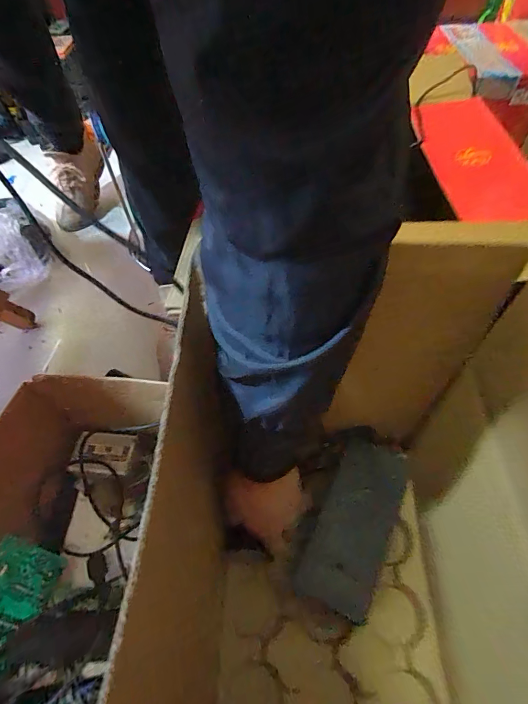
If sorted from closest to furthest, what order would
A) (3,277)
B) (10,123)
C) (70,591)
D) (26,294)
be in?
(70,591) → (3,277) → (26,294) → (10,123)

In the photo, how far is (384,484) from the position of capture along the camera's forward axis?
1.683 feet

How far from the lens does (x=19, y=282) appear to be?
844 mm

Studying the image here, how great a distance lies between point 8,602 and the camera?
17.25 inches

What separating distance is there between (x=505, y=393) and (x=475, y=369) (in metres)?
0.06

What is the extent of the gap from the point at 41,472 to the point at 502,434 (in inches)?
22.49

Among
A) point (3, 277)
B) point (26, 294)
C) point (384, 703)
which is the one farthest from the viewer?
point (26, 294)

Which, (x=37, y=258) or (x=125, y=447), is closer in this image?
(x=125, y=447)

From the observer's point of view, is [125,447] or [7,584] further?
[125,447]

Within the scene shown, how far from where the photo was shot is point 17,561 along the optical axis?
460 mm

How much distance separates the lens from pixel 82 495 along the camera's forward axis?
1.856ft

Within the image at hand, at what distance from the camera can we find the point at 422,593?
1.598 ft

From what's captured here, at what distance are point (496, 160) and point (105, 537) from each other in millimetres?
892

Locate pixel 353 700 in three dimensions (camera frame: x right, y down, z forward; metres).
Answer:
(0.106, 0.411, 0.440)

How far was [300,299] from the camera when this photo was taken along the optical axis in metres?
0.21

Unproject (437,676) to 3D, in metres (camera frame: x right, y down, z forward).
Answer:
(0.206, 0.384, 0.443)

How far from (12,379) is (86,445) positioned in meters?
0.34

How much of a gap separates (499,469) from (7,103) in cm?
155.6

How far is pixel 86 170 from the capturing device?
0.93 metres

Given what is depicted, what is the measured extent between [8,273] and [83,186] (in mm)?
283

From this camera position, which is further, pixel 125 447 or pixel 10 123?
pixel 10 123

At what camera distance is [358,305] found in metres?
0.22

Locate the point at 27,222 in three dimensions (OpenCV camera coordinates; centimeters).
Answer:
(-53.6, -29.3, 84.7)
